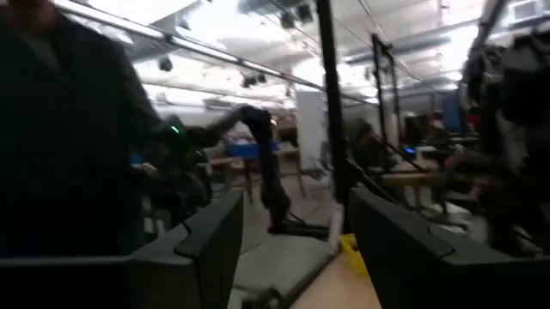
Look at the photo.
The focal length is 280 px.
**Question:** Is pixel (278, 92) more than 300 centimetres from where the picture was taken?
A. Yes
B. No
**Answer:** A

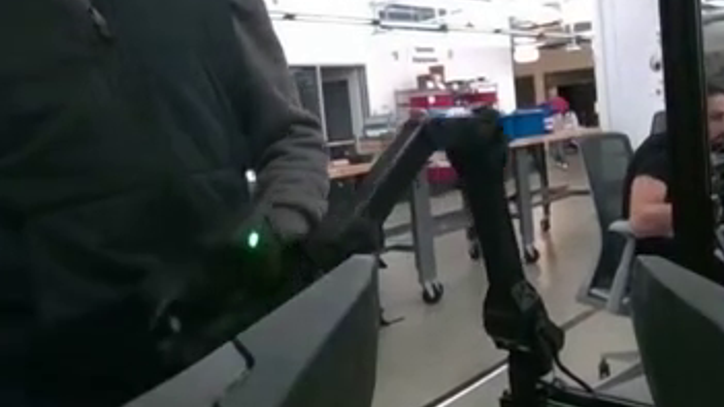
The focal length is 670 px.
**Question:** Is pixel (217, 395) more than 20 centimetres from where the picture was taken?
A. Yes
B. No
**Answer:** B

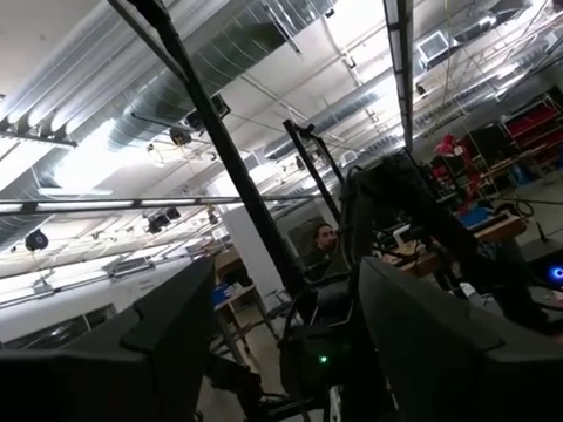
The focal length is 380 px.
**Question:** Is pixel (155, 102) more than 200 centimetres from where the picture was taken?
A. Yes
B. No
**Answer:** A

